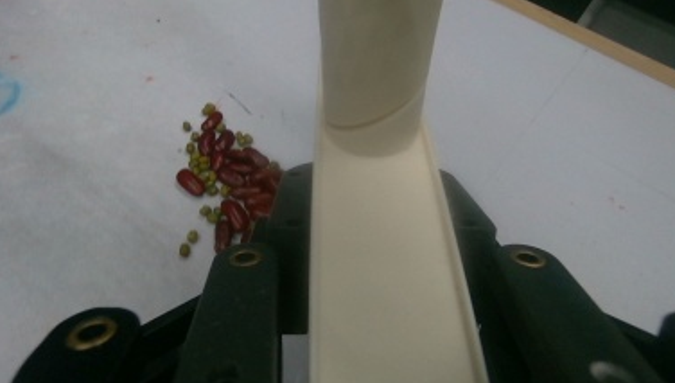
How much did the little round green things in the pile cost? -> The photo can't tell me that.
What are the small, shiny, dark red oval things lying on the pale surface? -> They look like red kidney beans.
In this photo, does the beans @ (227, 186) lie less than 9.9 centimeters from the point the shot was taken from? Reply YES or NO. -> NO
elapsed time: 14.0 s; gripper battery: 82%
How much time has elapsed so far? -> The elapsed time is 14.0 s.
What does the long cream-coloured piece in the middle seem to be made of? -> It seems to be made of plastic.
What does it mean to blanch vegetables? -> Boil briefly, then cool in ice water.
